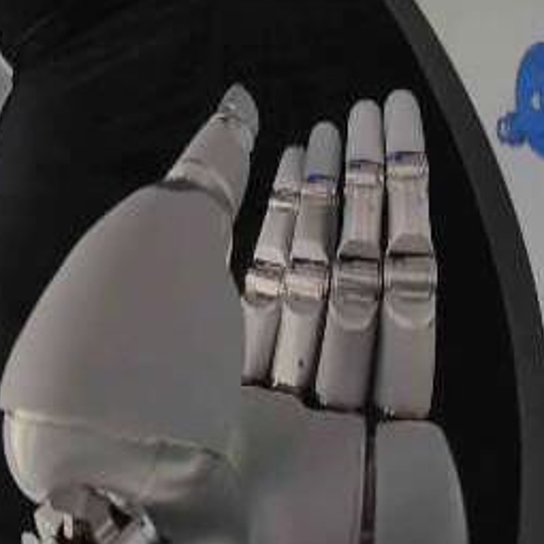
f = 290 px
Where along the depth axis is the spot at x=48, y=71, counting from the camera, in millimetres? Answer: 952 millimeters
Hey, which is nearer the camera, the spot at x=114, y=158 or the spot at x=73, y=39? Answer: the spot at x=114, y=158
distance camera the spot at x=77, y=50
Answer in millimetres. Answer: 938 millimeters
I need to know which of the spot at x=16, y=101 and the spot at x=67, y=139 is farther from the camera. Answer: the spot at x=16, y=101
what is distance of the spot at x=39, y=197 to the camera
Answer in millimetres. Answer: 776 millimeters
